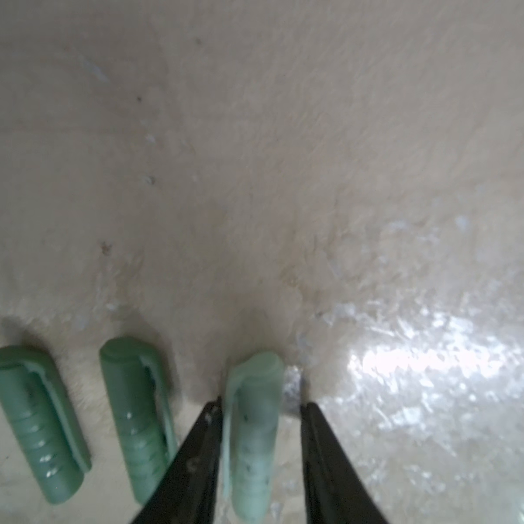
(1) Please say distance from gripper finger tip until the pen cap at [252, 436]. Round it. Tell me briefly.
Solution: From the fingertips, the distance to the pen cap at [252, 436] comes to 1 cm.
